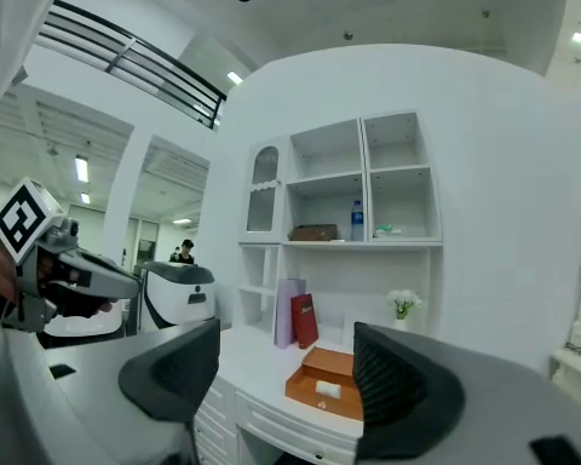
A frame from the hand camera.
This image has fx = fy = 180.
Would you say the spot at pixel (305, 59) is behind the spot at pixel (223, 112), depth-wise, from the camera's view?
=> no
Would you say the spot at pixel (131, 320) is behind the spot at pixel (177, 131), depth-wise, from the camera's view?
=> no
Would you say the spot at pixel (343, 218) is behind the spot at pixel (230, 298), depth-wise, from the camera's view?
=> no
